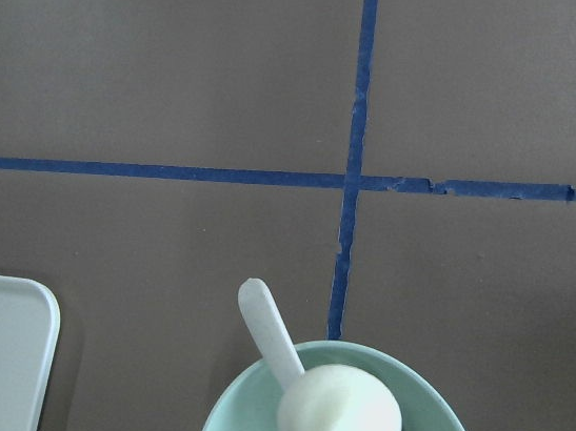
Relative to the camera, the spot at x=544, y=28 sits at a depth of 307 millimetres.
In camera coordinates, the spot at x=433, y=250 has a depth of 293 millimetres.
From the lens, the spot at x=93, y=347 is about 341 millimetres away.
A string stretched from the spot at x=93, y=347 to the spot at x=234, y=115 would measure 192 millimetres.
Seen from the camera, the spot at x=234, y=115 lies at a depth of 356 millimetres.
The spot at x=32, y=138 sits 406 millimetres from the camera.
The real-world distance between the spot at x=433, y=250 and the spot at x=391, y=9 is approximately 174 millimetres.
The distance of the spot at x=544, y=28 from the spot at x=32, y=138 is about 392 millimetres.
